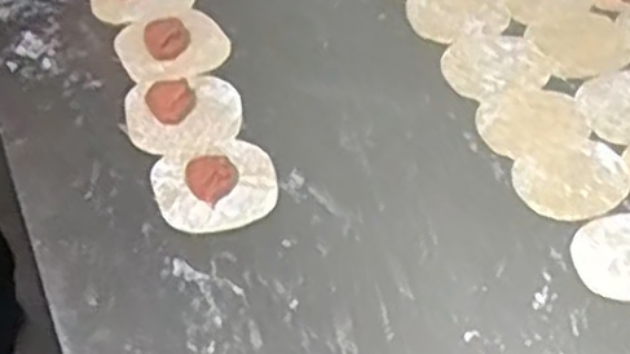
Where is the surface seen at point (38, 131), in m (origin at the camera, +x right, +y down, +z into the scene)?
(-0.206, -0.034, 0.692)

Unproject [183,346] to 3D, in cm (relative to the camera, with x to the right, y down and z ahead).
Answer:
(-8.3, 10.7, 57.3)

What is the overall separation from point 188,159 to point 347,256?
13.9 centimetres

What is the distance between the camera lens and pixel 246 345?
0.57m

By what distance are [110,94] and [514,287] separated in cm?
33.3

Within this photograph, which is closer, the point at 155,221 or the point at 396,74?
the point at 155,221

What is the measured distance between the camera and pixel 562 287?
0.60 meters

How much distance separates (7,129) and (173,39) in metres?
0.14

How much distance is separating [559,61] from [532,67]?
26mm

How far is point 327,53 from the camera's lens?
0.74 meters

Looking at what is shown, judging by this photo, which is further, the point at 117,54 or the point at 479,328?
the point at 117,54

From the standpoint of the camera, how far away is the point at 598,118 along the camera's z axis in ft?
2.29

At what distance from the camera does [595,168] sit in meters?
0.67

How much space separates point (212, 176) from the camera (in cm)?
63.0

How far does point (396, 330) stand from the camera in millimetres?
579

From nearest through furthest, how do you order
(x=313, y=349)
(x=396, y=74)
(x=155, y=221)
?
(x=313, y=349) → (x=155, y=221) → (x=396, y=74)

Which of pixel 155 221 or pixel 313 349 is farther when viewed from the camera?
pixel 155 221

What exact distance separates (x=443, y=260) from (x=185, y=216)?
0.18 metres

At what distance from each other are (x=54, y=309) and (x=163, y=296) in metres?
0.07

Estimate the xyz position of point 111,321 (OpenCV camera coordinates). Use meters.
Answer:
(-0.130, 0.092, 0.587)

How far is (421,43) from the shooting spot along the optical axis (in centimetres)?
74.9

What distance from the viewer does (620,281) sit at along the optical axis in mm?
604

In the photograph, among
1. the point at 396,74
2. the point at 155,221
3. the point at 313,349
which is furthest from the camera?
the point at 396,74
